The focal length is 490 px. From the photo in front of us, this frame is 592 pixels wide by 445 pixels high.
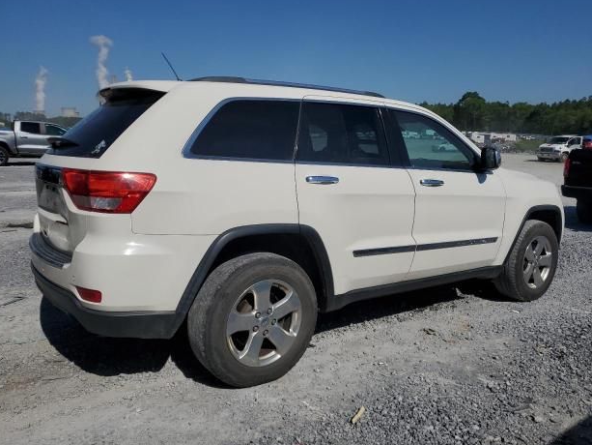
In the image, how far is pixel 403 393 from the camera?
299 centimetres

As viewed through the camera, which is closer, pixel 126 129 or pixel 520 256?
pixel 126 129

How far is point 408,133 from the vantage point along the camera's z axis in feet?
12.6

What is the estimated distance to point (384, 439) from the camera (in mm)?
2540

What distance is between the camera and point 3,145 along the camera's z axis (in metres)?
18.3

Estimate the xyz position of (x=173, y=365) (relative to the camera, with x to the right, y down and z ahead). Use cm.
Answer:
(-83, 96, 331)

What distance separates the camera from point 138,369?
10.7 ft

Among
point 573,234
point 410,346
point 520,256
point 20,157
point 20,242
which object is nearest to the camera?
point 410,346

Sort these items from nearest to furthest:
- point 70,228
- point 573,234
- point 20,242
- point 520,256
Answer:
1. point 70,228
2. point 520,256
3. point 20,242
4. point 573,234

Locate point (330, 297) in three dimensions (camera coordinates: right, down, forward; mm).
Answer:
(236, 507, 3323)

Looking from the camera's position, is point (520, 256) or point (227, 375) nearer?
point (227, 375)

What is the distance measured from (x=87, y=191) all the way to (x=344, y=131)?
176 centimetres

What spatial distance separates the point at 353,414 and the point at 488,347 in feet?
4.74

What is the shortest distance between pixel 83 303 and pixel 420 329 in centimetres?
259

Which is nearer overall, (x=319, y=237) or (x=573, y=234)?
(x=319, y=237)

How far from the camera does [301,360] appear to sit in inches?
134

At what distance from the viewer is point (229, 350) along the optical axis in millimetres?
2863

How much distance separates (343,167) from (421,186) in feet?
2.42

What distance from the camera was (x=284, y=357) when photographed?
310cm

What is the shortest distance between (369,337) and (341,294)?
66cm

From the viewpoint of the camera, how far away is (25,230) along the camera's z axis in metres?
7.08

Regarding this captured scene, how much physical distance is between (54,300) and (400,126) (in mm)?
2675

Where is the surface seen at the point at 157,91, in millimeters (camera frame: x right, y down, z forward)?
(-826, -783, 2934)
